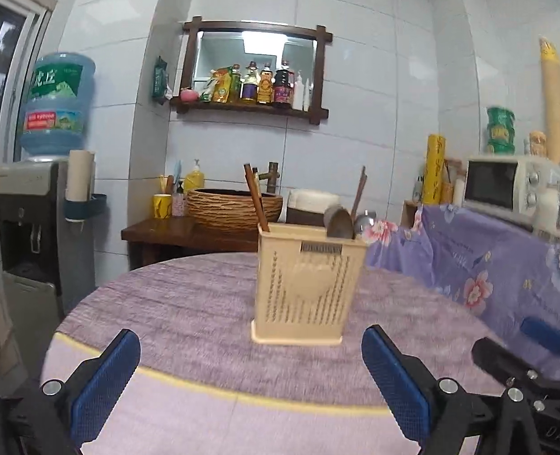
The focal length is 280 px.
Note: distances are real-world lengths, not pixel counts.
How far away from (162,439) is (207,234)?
32.23 inches

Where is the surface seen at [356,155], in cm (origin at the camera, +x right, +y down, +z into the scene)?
(39.4, -37.3, 135.5)

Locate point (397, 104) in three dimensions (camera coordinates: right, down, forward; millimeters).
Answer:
(658, -679, 1319)

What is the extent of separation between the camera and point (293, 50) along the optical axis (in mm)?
1236

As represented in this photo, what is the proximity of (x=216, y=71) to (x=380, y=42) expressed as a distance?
93.3 cm

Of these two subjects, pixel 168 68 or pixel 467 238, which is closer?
pixel 467 238

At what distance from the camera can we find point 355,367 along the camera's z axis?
318mm

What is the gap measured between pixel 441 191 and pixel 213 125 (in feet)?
3.805

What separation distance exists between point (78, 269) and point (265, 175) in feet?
2.877

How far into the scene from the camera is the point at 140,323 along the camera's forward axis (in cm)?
34.8

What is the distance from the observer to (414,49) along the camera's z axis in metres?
1.260

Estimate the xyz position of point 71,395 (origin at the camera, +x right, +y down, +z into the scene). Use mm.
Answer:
(-59, 48, 51)

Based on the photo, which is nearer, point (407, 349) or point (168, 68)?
point (407, 349)

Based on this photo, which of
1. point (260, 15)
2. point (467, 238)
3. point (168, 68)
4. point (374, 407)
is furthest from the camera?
point (260, 15)

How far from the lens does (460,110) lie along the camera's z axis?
3.734ft

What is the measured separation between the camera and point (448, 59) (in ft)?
3.805

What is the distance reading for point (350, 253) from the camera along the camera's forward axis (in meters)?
0.337

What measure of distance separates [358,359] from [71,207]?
88.4 centimetres

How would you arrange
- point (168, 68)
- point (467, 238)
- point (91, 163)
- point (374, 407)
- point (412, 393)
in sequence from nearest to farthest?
point (412, 393), point (374, 407), point (91, 163), point (467, 238), point (168, 68)

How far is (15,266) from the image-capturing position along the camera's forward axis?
65.9 cm

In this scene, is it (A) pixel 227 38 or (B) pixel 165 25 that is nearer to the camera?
(B) pixel 165 25

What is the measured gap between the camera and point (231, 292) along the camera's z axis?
0.497 m

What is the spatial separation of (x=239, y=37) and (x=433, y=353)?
1.527 metres
